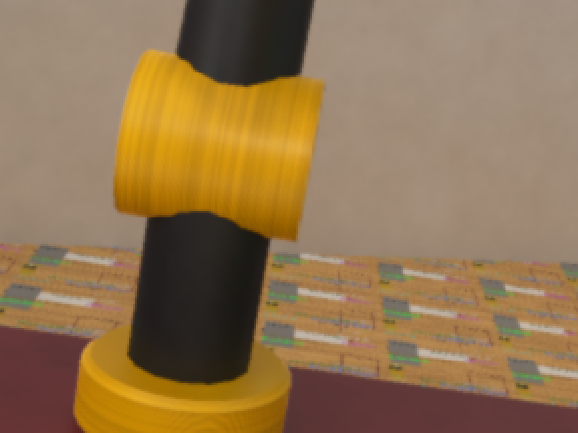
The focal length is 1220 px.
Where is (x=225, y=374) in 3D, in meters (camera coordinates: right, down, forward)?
(-0.030, 0.076, 0.605)

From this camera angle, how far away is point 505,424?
2.269 ft

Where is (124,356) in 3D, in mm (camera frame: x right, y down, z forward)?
(-80, 68, 619)

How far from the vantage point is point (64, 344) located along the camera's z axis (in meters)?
0.710

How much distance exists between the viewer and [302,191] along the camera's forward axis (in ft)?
1.838

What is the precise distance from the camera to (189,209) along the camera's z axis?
57.6cm

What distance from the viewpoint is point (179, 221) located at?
0.579 meters

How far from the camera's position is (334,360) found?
289.4 centimetres

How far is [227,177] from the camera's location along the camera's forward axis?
561mm

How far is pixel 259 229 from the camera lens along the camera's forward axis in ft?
1.903

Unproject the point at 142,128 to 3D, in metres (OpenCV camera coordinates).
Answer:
(-0.065, -0.040, 0.559)

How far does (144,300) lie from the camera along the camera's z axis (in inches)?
23.66
